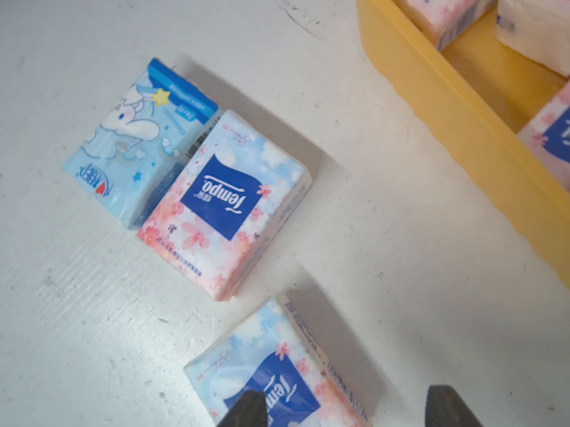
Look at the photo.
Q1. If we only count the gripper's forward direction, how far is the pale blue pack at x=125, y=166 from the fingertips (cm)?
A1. Still 10 cm.

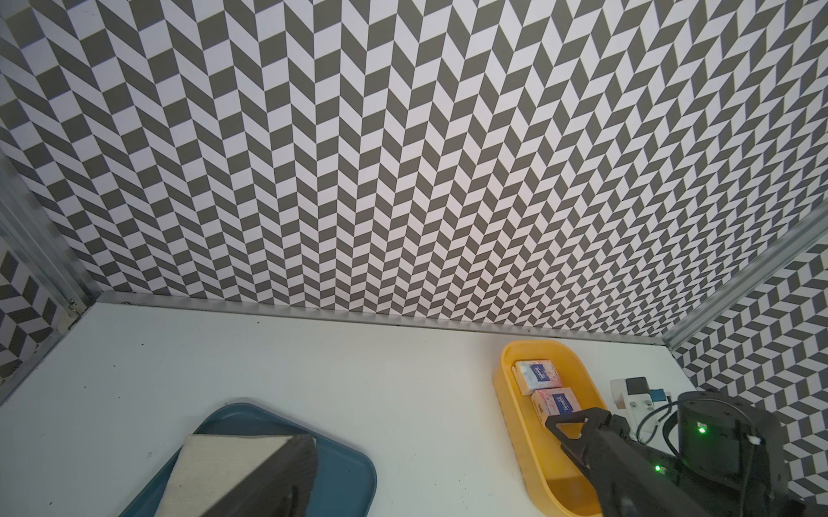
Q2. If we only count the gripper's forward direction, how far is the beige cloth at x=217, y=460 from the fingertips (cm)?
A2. Still 14 cm.

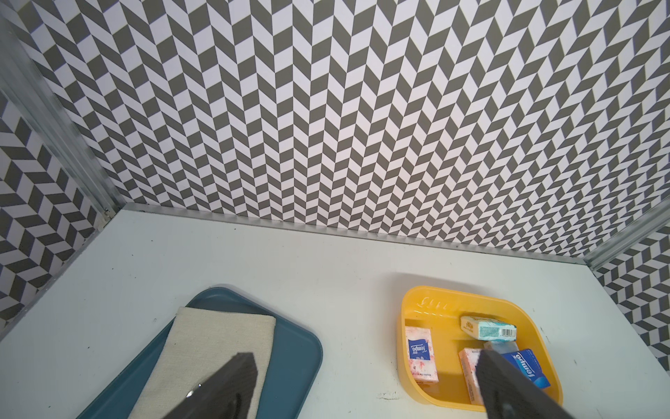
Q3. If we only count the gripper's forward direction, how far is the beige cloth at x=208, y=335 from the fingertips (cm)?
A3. Still 17 cm.

